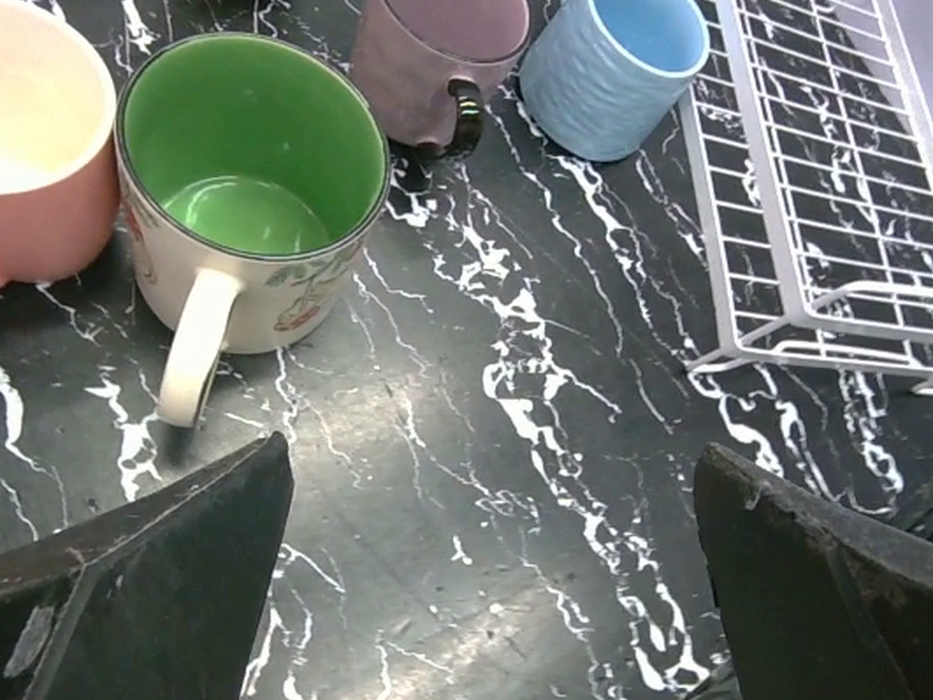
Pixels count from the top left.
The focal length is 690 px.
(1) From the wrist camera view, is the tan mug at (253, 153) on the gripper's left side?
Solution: Yes.
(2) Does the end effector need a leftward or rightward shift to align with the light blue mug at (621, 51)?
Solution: Right.
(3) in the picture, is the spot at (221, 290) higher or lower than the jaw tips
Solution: Higher.
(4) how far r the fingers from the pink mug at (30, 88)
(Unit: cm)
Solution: 23.5 centimeters.
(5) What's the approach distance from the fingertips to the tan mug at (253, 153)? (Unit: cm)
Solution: 21.6 centimeters.
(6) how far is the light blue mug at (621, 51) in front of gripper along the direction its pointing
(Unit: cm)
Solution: 31.6 centimeters.
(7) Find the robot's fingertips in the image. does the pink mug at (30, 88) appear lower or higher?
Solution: Higher.
